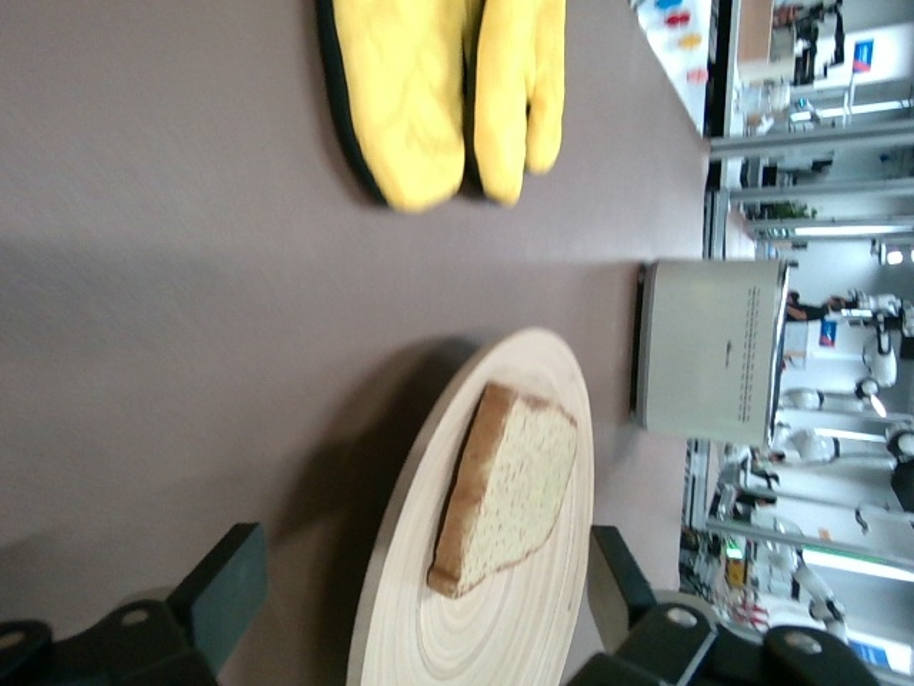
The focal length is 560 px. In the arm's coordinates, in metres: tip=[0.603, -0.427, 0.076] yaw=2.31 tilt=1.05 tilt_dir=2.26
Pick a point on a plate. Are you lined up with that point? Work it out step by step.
Plate: pixel (486, 645)
Going straight down, the gripper lands at: (240, 506)
Gap right in the picture ≈ 0.162 m
Gap up in the picture ≈ -0.153 m
Picture right, in the arm's axes = (cos(yaw), sin(yaw)) = (cos(2.31), sin(2.31)) = (-0.674, 0.739)
Picture up, in the arm's axes = (-sin(yaw), cos(yaw)) = (-0.739, -0.674)
Move = gap right × picture right + gap up × picture up = 0.162 × (-0.674, 0.739) + (-0.153) × (-0.739, -0.674) = (0.004, 0.223) m
Goal = tip + move = (0.603, -0.427) + (0.004, 0.223) = (0.607, -0.204) m
Distance to move = √(0.004² + 0.223²) = 0.223 m
Lined up (within 0.02 m)? 0.223 ≥ 0.02, so no
